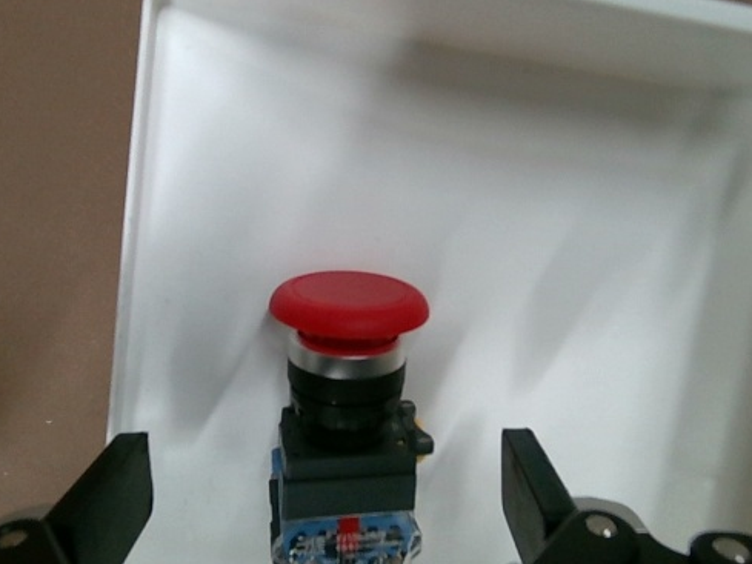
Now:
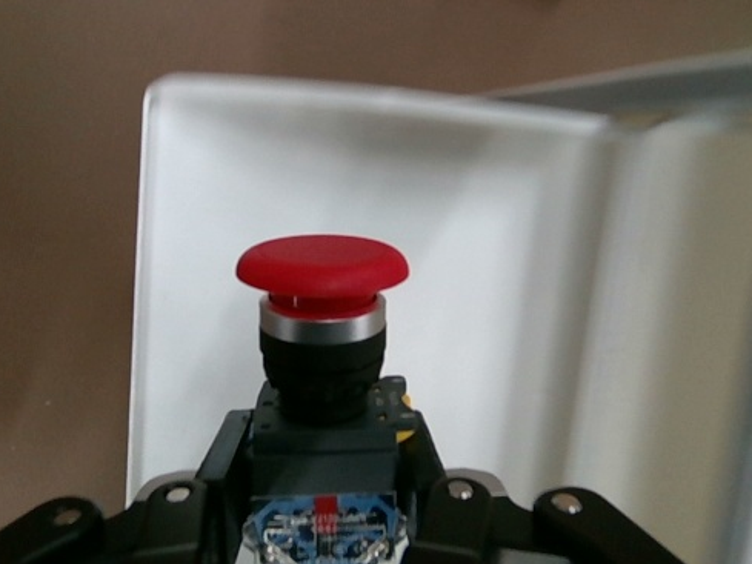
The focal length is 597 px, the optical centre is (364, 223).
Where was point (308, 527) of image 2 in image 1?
moved
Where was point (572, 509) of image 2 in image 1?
on the gripper
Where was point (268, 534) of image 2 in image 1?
moved
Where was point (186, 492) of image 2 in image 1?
on the gripper
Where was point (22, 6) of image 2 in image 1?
out of view
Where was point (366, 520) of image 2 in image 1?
moved
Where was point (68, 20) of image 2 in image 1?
out of view
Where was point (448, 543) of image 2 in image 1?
on the gripper
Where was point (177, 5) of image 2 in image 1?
out of view
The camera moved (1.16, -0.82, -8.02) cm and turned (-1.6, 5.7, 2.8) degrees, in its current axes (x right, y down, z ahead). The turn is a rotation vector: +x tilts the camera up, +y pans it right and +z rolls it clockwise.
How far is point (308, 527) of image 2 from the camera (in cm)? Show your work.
Match in image 1: it moved, so can't triangulate
Depth: about 13.4 cm
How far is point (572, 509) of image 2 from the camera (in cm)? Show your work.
Match in image 1: it moves with the camera, so can't triangulate
Depth: about 10.6 cm
